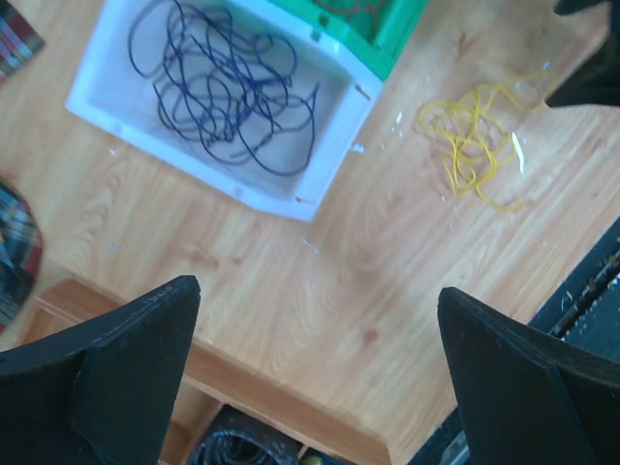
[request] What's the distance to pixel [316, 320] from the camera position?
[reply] Close to 38.8 cm.
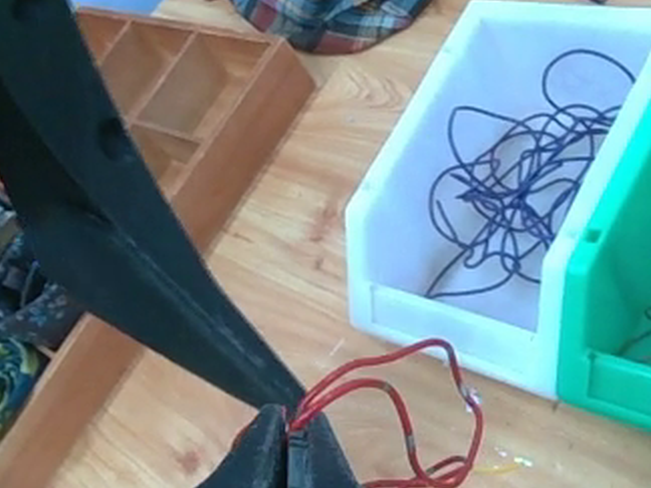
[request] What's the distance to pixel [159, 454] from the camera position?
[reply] Close to 51.0 cm.
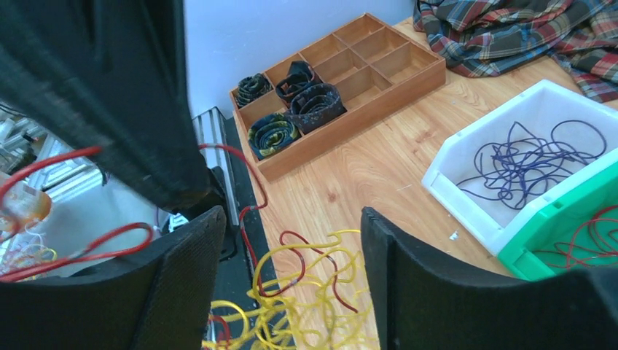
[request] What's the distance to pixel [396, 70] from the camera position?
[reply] Close to 58.1 cm.
